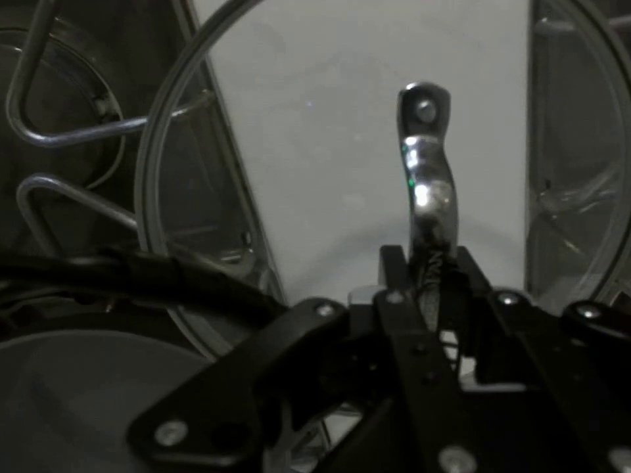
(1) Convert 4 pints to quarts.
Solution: 2 quarts
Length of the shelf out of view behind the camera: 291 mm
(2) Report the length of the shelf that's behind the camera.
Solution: The shelf behind the camera is 291 mm long.
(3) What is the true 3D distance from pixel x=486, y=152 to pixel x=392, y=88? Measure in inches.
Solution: 2.8
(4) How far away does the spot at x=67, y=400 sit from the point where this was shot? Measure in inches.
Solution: 12.0
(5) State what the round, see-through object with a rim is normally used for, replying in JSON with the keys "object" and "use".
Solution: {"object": "glass lid", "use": "covering a pot or pan while cooking"}
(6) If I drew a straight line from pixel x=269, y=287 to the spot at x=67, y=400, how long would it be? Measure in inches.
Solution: 5.5
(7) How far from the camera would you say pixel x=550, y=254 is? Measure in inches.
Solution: 12.6
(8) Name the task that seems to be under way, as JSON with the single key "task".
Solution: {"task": "gripping or moving a round lid by its handle"}
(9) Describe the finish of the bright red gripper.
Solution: The gripper is black, not red.
